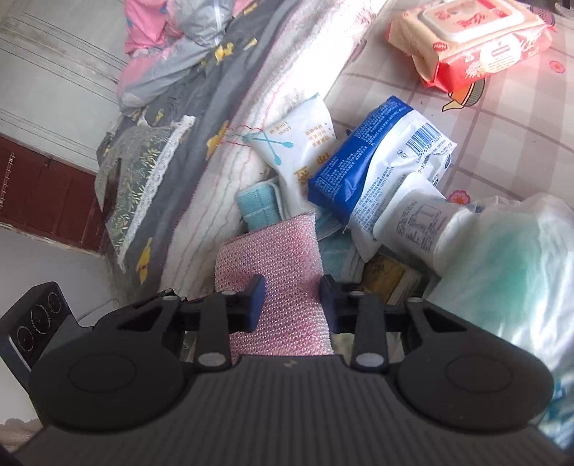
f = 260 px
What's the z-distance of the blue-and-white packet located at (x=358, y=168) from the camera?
20.4 centimetres.

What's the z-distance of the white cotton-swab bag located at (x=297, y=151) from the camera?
25.8 centimetres.

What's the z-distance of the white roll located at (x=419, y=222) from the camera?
16.0 centimetres.

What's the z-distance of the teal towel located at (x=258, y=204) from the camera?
29.7 centimetres.

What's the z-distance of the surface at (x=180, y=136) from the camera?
46.6 centimetres.

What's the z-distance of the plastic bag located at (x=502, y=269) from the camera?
9.1 centimetres.

